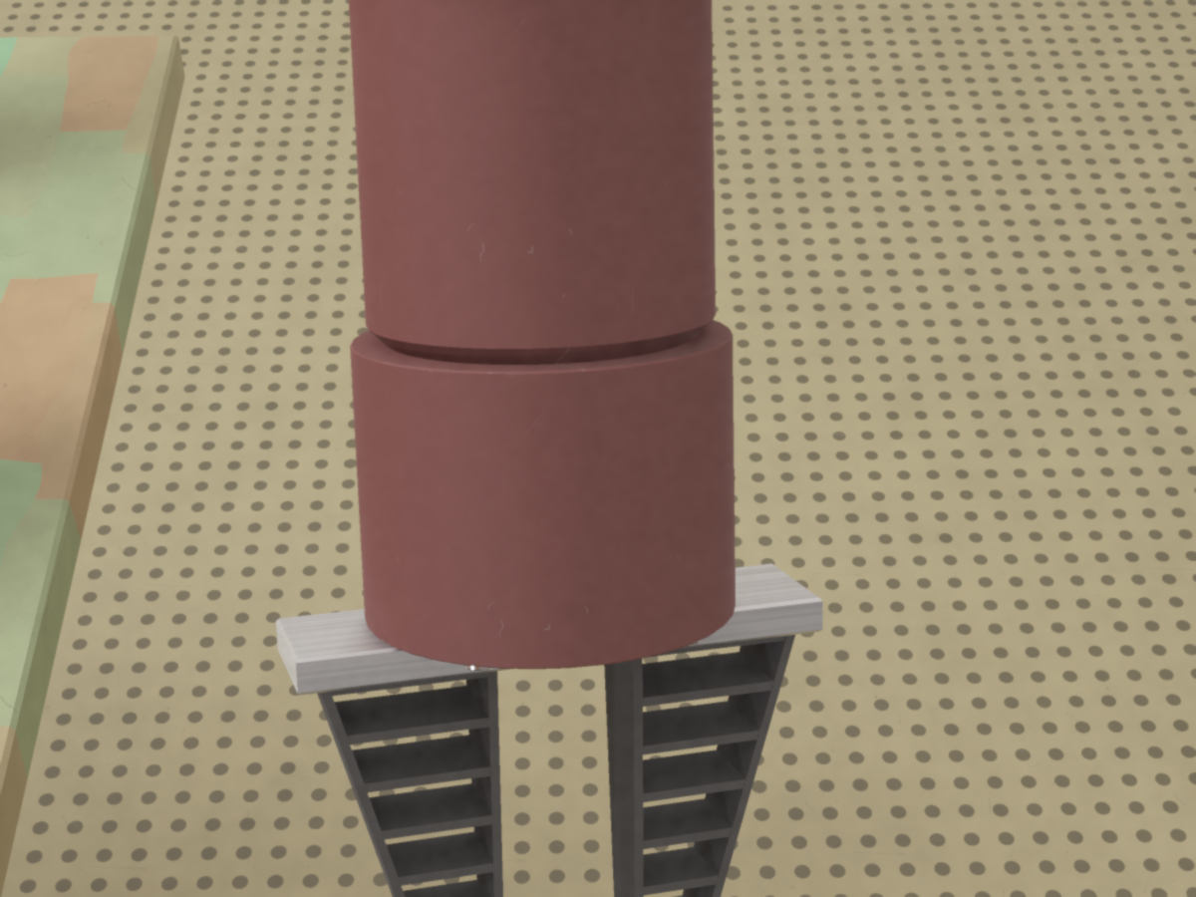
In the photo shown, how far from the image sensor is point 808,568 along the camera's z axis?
1.954 meters

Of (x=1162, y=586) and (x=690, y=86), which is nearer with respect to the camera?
(x=690, y=86)

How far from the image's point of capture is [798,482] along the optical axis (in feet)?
6.689

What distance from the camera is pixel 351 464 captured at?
2.058 meters

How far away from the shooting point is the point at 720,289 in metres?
2.260

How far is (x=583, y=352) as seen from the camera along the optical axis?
0.989 feet

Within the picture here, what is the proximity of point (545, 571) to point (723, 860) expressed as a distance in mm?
76

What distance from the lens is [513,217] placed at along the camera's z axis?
11.61 inches

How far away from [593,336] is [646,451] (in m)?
0.019

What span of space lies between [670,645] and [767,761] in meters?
1.499

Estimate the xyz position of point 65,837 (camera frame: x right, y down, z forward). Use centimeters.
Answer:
(-45.6, 33.3, 172.9)

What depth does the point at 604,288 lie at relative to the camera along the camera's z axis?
29.9 cm

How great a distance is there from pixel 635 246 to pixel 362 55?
5.1cm

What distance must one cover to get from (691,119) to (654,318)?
0.101ft

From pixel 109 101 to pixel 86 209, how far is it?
0.094 m

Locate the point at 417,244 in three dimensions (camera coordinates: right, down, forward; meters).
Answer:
(-0.027, -0.030, 0.302)

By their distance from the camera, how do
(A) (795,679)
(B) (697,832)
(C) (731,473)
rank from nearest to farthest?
(C) (731,473) < (B) (697,832) < (A) (795,679)

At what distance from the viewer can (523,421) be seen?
29.9 centimetres

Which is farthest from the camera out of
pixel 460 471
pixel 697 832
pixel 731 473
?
pixel 697 832

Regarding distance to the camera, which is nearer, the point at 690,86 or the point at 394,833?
the point at 690,86

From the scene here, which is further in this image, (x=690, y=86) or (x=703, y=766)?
(x=703, y=766)

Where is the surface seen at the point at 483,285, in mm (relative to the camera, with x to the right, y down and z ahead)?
(-17, -24, 298)

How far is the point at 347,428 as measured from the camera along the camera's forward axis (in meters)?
2.098
